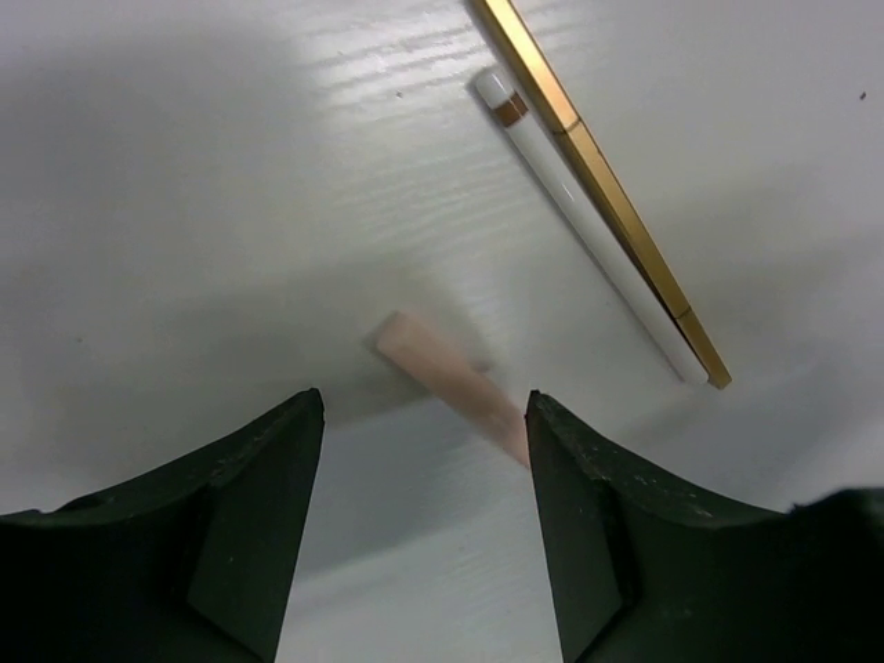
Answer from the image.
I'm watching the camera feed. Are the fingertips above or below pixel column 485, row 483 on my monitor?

above

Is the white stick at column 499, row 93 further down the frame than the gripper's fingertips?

no

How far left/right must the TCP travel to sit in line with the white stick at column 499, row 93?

right by 0.020 meters

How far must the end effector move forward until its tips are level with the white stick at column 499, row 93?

0.048 meters

